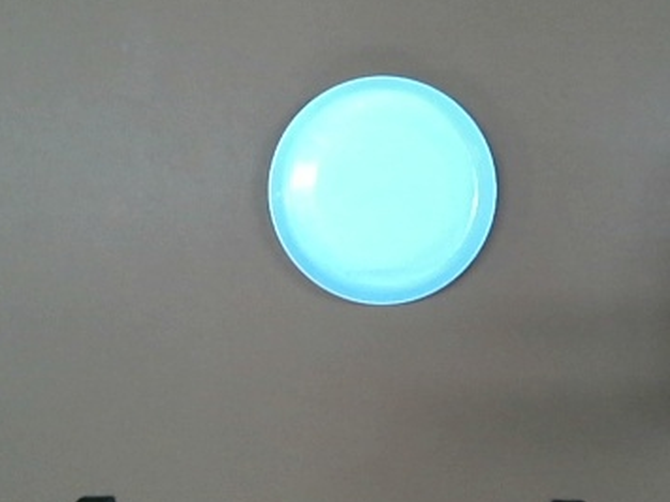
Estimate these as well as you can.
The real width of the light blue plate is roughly 185 millimeters.
